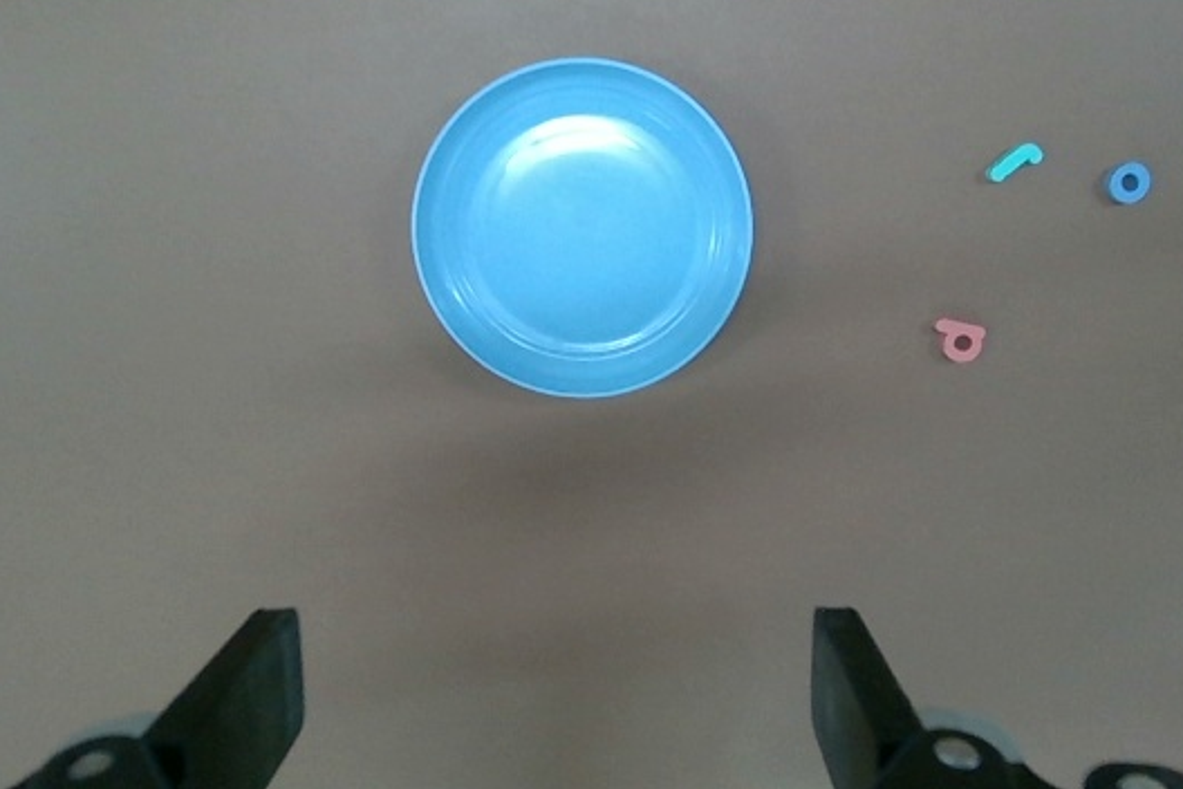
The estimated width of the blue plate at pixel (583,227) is 20 centimetres.
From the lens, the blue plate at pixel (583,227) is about 52 centimetres away.
